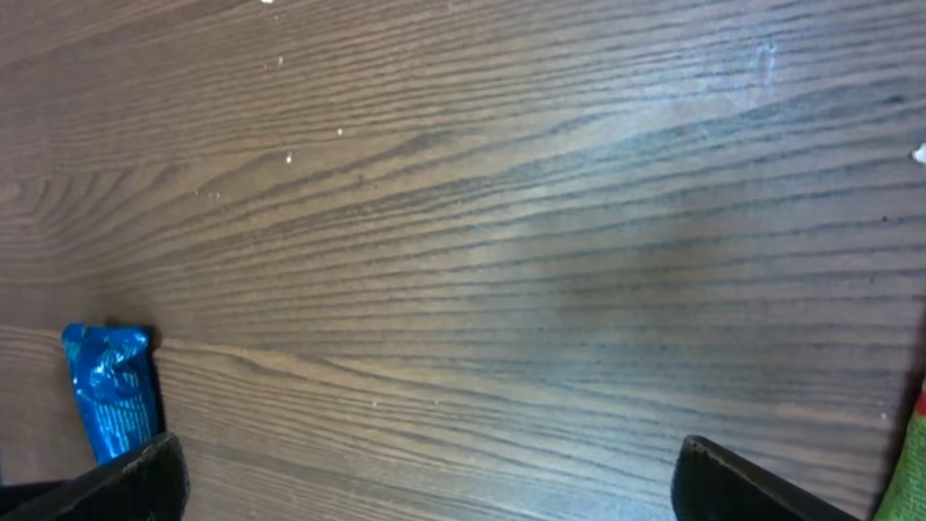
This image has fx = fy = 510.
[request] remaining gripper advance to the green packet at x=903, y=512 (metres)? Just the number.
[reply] 0.061
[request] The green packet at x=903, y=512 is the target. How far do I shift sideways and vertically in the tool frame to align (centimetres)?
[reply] right by 17.4 and down by 8.3
